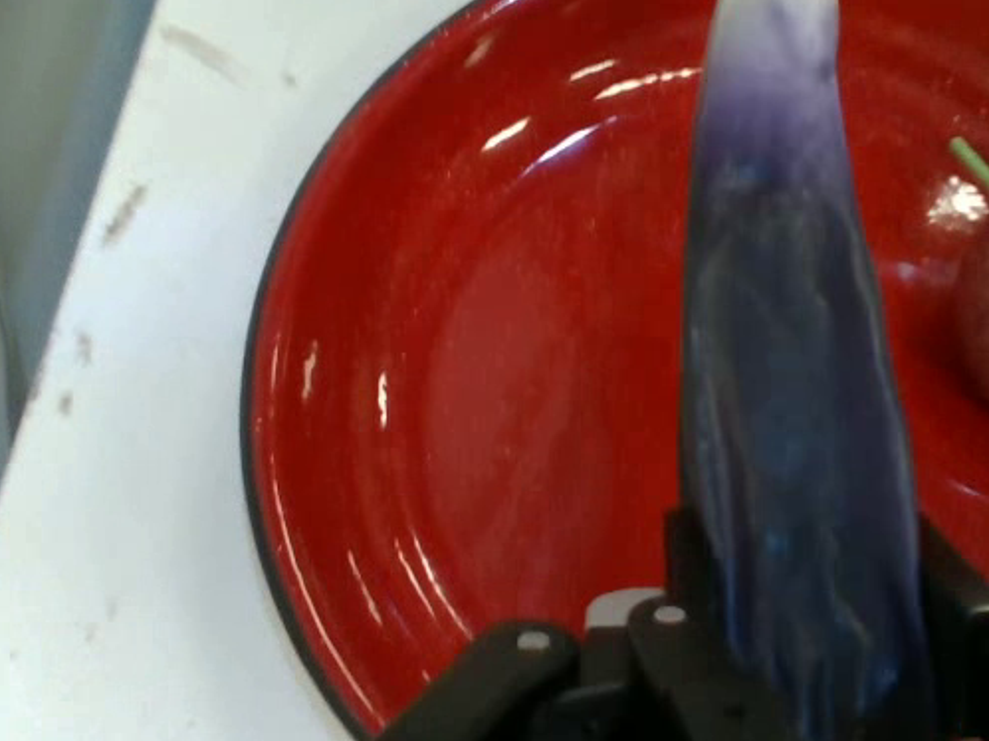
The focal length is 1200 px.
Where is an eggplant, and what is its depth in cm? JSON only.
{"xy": [799, 486], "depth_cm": 16.3}
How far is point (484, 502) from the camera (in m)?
0.297
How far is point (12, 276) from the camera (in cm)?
62.9
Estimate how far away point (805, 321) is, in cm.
16.8
